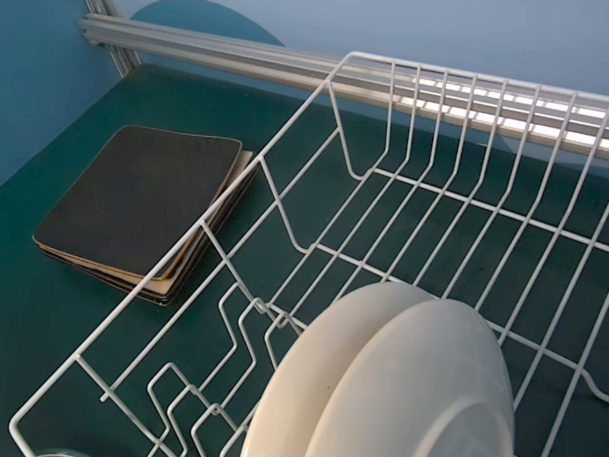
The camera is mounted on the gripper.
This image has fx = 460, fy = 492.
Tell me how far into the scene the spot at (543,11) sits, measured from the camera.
Roughly 44.2 centimeters from the viewpoint.
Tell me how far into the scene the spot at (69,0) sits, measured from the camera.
Roughly 72.9 centimeters from the viewpoint.
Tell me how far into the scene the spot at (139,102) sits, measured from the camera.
Roughly 72.8 centimeters from the viewpoint.
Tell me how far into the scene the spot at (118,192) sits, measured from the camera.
Roughly 53.8 centimeters from the viewpoint.
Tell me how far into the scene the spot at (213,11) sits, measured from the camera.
Roughly 65.5 centimeters from the viewpoint.
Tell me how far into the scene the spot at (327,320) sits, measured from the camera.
Roughly 23.4 centimeters from the viewpoint.
